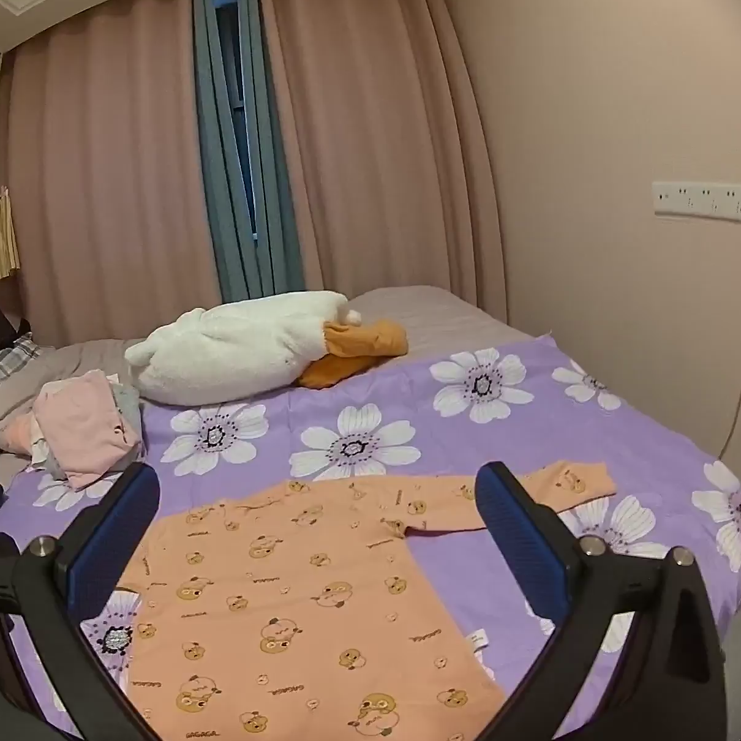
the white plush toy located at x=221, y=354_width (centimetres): 21.5
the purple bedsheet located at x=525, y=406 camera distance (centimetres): 67.0
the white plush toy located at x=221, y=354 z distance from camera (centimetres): 78.3
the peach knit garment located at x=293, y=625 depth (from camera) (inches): 12.2
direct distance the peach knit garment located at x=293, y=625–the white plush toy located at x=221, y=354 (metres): 0.577
